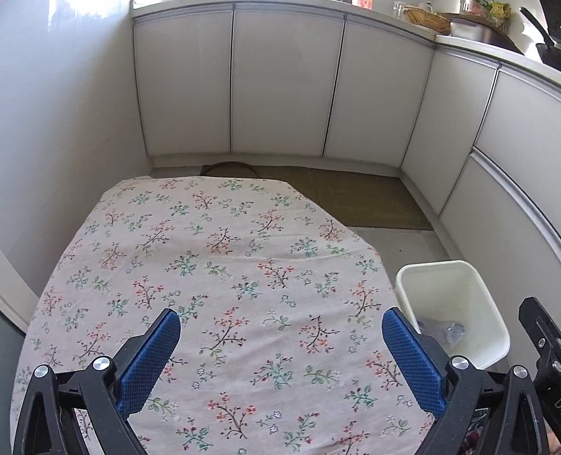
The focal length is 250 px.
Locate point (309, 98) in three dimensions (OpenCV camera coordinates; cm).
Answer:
(10.9, -50.5, 87.8)

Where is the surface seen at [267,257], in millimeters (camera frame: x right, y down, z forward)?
(-20, 47, 391)

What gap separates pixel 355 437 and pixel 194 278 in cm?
30.7

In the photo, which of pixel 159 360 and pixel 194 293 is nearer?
pixel 159 360

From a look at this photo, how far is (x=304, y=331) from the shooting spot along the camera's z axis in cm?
30.0

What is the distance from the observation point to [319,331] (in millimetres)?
301

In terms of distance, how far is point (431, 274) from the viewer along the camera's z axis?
1.338 ft

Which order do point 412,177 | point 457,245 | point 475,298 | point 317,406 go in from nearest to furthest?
point 317,406
point 475,298
point 457,245
point 412,177

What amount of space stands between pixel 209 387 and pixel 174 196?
365 millimetres

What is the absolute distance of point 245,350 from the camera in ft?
0.904

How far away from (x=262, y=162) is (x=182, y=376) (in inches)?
38.37

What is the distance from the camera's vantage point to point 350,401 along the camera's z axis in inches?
9.09

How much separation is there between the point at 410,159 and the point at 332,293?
0.929 metres

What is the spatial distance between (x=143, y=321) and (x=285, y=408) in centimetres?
21.5

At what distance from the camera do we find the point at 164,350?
0.084 metres

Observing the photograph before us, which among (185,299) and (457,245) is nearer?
(185,299)

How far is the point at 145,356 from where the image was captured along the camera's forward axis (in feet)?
0.232

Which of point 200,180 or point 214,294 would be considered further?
point 200,180

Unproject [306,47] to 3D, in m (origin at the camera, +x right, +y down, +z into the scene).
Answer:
(0.093, -0.660, 0.734)

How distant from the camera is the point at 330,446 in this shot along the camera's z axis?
18.8 cm

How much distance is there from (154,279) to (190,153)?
0.830m

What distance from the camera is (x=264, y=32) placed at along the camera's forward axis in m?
0.689

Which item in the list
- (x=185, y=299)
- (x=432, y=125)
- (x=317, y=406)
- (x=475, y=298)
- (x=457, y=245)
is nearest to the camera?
(x=317, y=406)
